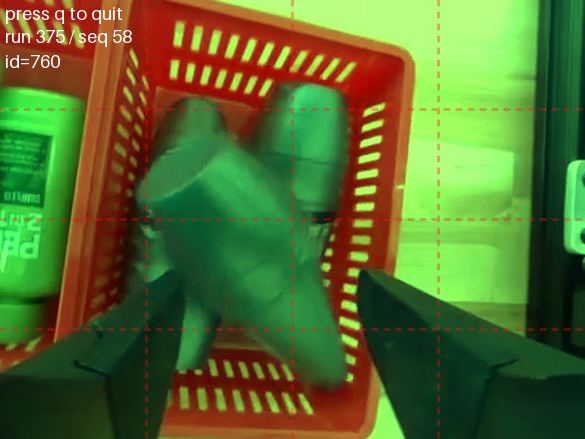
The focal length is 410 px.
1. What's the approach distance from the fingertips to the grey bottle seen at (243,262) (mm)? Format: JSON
{"answer_mm": 11}
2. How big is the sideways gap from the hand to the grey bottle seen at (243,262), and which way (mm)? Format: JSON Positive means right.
{"right_mm": -10}
